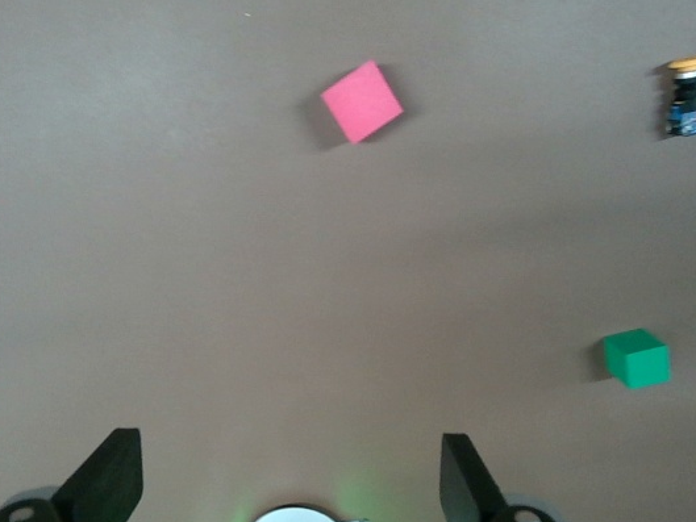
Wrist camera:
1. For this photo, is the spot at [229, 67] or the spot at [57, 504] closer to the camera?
The spot at [57, 504]
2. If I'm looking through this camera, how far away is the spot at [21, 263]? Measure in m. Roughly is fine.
0.60 meters
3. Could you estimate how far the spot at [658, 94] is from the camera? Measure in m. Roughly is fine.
0.58 meters
